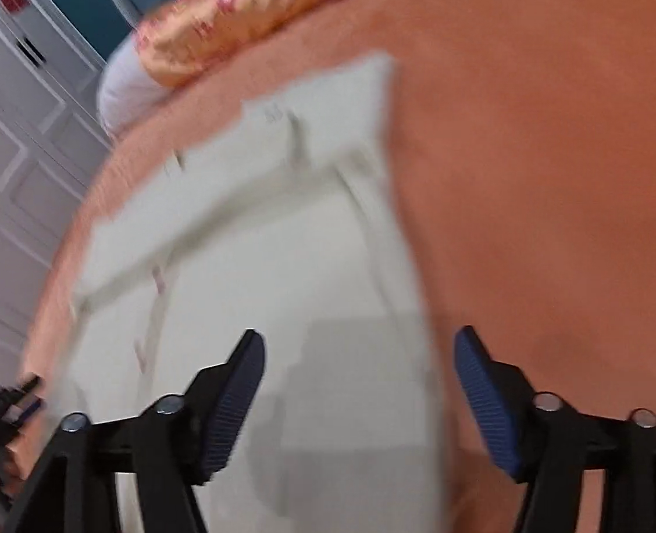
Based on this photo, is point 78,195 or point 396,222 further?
point 78,195

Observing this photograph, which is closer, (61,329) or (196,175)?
(196,175)

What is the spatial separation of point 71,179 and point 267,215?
1658mm

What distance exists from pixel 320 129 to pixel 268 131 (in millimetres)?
90

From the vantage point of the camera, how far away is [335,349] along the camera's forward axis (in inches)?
7.10

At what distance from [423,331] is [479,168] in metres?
0.113

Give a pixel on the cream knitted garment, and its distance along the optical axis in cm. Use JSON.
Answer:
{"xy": [272, 279], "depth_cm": 23.4}

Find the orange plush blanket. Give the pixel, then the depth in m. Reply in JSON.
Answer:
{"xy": [620, 181], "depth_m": 0.143}

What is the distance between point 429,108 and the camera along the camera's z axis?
26.0 centimetres

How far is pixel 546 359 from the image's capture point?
129 mm

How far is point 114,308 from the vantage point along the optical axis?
0.354 m

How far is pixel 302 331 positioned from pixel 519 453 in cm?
14.7

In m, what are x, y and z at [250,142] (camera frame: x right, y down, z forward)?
(-0.087, -0.136, 0.373)

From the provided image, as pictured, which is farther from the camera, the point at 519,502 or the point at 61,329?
the point at 61,329

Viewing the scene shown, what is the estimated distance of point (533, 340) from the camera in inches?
5.40

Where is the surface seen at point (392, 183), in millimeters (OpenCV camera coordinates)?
(44, -57, 237)

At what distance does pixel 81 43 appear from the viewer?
1456 mm

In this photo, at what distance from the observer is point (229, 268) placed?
0.268m

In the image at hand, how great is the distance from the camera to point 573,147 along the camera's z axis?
0.171m
